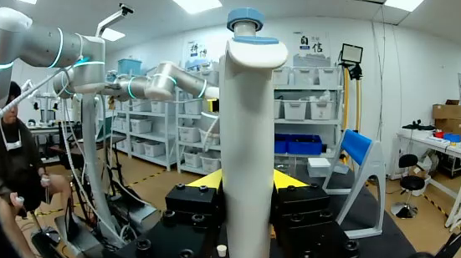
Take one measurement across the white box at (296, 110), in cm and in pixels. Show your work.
Real size ≈ 25.1 cm
Edge pixels: (284, 110), (305, 110)
Size in the image = 305 - 284 = 21 px
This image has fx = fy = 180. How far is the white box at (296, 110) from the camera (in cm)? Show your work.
Depth = focal length * real size / size in the image = 180 * 25.1 / 21 = 215.1 cm
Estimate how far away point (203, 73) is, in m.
2.467
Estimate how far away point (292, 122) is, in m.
2.080
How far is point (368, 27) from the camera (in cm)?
228.9
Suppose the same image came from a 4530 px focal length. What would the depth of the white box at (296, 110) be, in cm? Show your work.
Depth = focal length * real size / size in the image = 4530 * 25.1 / 21 = 5414.4 cm
